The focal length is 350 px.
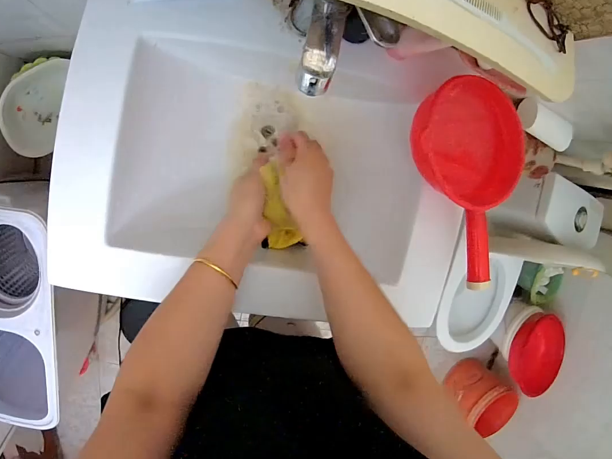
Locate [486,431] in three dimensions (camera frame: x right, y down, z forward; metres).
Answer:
(0.934, 0.965, 1.366)

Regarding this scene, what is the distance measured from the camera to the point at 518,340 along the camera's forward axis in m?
1.325

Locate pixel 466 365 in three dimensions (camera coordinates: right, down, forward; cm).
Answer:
(86.5, 68.7, 161.3)

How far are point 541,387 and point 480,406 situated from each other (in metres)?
0.333

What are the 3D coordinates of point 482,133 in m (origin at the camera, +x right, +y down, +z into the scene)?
(0.223, -0.121, 0.388)

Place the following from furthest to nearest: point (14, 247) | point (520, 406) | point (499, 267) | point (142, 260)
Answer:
1. point (520, 406)
2. point (499, 267)
3. point (14, 247)
4. point (142, 260)

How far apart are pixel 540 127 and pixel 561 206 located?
335 millimetres

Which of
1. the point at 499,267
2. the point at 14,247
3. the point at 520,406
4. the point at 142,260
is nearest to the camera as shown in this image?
the point at 142,260

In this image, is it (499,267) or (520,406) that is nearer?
(499,267)

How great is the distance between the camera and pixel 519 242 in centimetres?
104.2

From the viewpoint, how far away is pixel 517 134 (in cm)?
40.3

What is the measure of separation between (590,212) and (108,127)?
1.122m

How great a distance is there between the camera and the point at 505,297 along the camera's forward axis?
114.3cm

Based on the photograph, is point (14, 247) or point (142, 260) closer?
point (142, 260)

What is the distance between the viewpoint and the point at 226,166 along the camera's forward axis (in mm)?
559

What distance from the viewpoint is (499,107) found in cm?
38.8

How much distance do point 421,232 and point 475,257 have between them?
0.094m

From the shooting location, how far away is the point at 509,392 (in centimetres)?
133.1

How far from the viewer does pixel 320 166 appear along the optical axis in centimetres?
43.0

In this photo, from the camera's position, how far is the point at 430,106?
384mm

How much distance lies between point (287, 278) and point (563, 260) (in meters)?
1.215

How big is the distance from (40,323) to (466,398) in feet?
5.666
